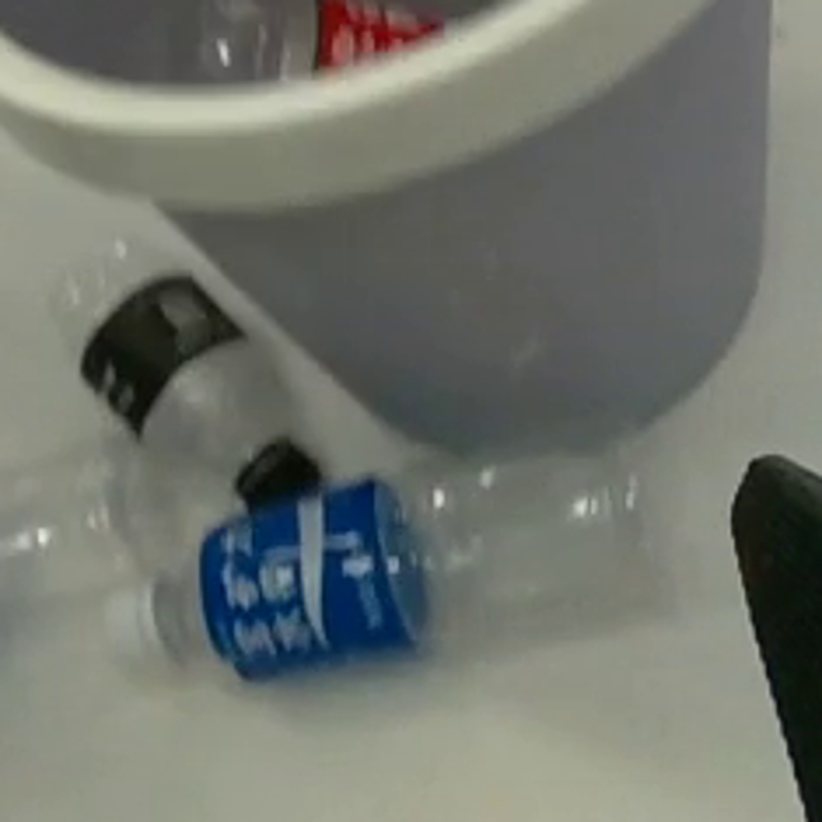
Query: 33 mm wide hole, the blue label @ (313, 582) pass or not
(Y/N)
Result: N
Query: Range to the blue label @ (313, 582)? No need to be exact.
Result: 476 mm
